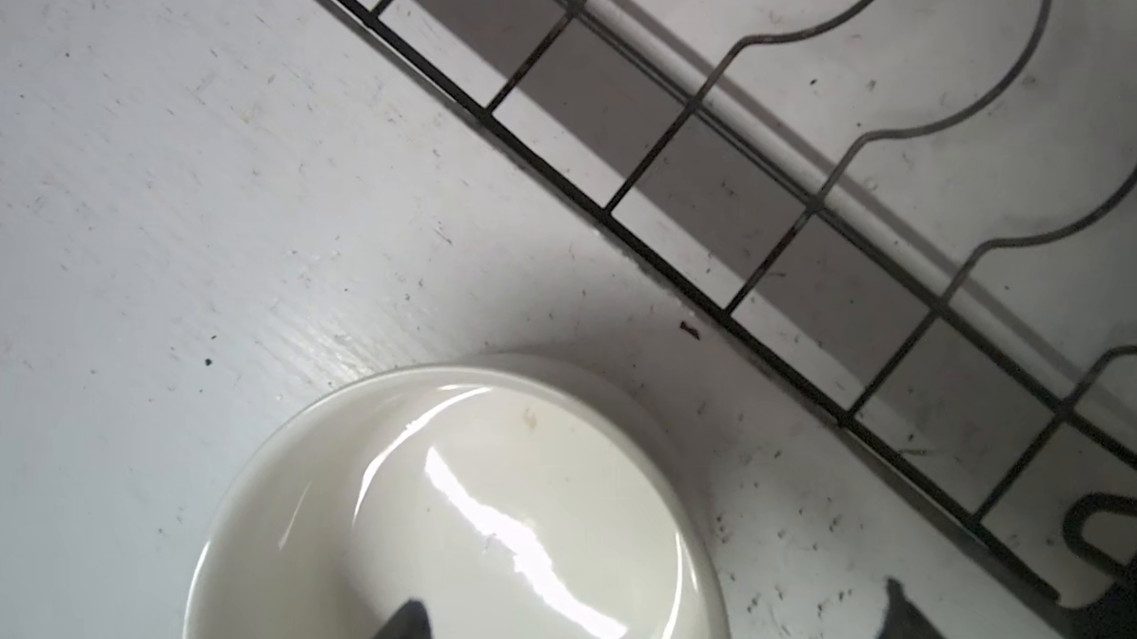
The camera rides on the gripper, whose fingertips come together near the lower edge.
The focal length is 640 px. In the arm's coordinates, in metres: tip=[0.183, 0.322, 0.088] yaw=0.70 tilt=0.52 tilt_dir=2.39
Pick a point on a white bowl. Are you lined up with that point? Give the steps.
White bowl: pixel (456, 488)
Spot straight below the gripper: (671, 484)
Gap right in the image ≈ -0.057 m
Gap up in the image ≈ -0.001 m
Image right, in the arm's axes = (cos(yaw), sin(yaw)) = (cos(0.70), sin(0.70)) = (0.765, 0.644)
Image up, in the arm's axes = (-sin(yaw), cos(yaw)) = (-0.644, 0.765)
Move = gap right × image right + gap up × image up = -0.057 × (0.765, 0.644) + (-0.001) × (-0.644, 0.765) = (-0.043, -0.037) m
Target = tip + move = (0.183, 0.322) + (-0.043, -0.037) = (0.140, 0.285) m
Distance to move = √((-0.043)² + (-0.037)²) = 0.057 m
Lined up (within 0.02 m)? 0.057 ≥ 0.02, so no
